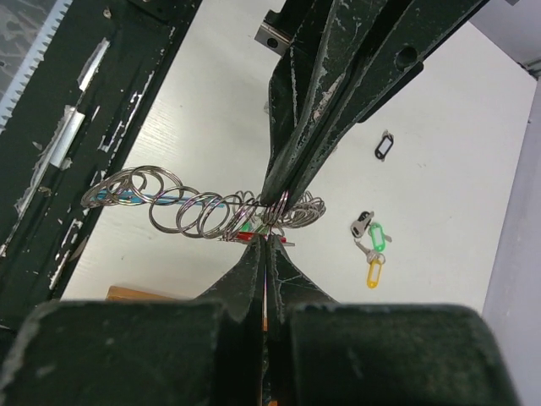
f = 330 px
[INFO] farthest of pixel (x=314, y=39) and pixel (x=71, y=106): pixel (x=71, y=106)
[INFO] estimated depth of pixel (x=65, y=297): 38.3 cm
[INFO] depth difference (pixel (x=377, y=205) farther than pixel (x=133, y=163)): 14.2 cm
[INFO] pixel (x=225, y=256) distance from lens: 45.6 cm
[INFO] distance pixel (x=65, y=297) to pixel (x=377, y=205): 46.8 cm
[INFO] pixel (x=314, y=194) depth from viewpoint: 51.3 cm
